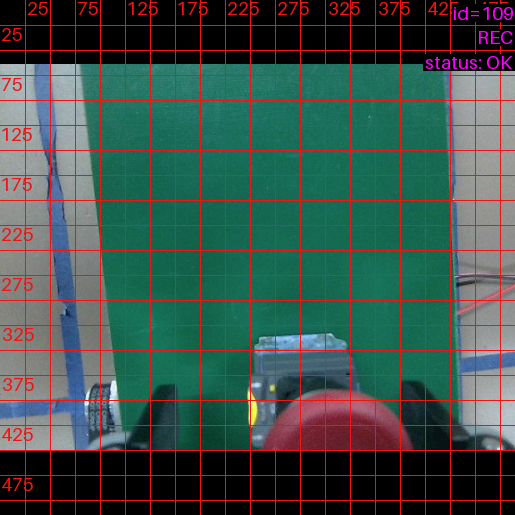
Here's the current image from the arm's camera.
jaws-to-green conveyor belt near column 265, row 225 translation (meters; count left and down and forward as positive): 0.009, -0.071, 0.004
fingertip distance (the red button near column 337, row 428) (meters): 0.051
